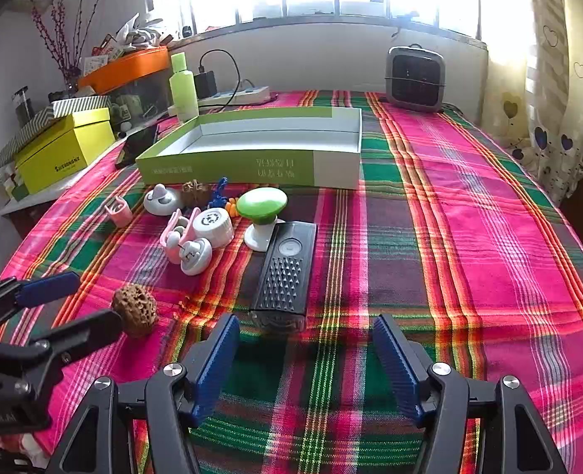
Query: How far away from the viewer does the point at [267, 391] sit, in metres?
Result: 0.102
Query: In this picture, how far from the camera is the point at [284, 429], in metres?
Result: 0.088
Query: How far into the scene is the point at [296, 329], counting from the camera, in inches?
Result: 4.7
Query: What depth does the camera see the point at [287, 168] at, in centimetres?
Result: 21.5
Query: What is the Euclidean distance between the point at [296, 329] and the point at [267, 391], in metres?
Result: 0.034
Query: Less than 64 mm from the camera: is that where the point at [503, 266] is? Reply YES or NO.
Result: NO
